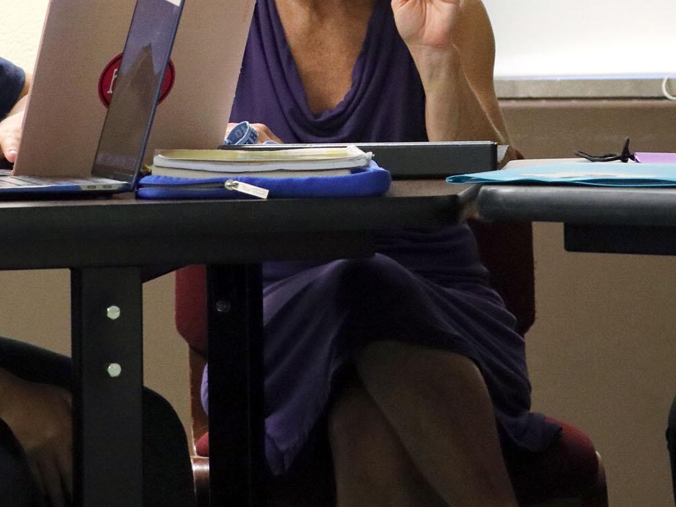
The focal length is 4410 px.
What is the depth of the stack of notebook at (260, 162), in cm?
456.3
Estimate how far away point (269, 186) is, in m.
4.446
